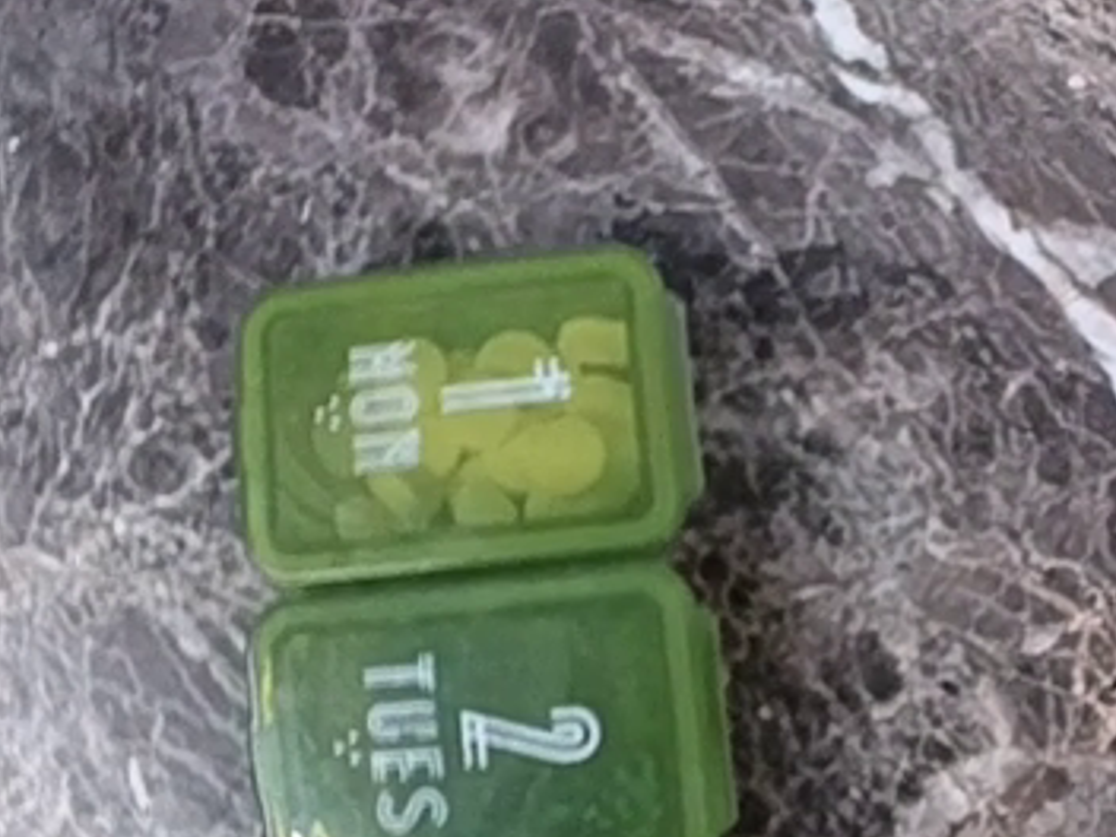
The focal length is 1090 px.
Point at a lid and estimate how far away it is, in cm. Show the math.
Position in the image: (483, 743)
Endpoints: (254, 766), (724, 719)
Apparent span = sqrt((724 - 254)^2 + (766 - 719)^2) = 472 px
Physical span ≈ 4.1 cm
Distance from the camera = focal length * physical span / apparent span = 1090 * 4.1 / 472 = 9.5 cm
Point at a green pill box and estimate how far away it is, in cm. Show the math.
Position in the image: (448, 413)
Endpoints: (243, 439), (688, 392)
Apparent span = sqrt((688 - 243)^2 + (439 - 392)^2) = 447 px
Physical span ≈ 4.1 cm
Distance from the camera = focal length * physical span / apparent span = 1090 * 4.1 / 447 = 10.0 cm
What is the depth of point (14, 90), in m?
0.12
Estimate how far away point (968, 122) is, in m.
0.12
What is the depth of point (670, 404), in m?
0.10
